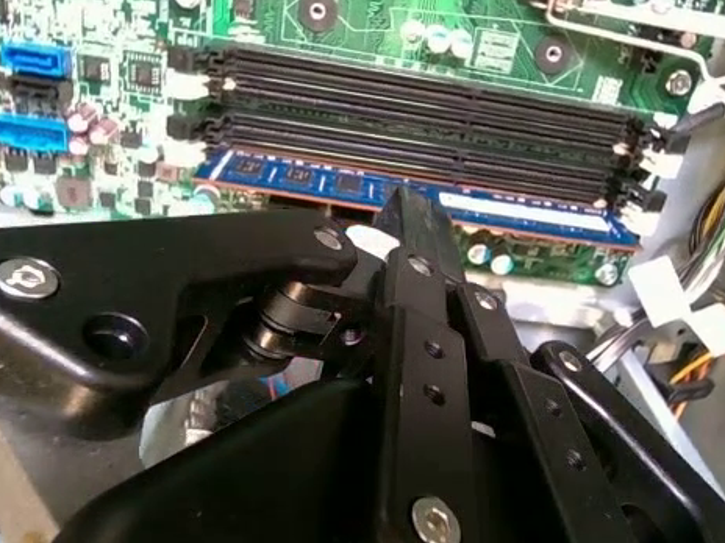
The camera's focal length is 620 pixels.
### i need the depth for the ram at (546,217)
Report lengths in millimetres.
188 millimetres

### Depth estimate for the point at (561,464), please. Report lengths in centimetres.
8.2 centimetres

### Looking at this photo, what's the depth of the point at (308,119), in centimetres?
19.8 centimetres

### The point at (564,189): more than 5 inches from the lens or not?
Yes

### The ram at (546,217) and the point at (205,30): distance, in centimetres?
11.9 centimetres

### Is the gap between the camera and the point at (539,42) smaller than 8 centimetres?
No

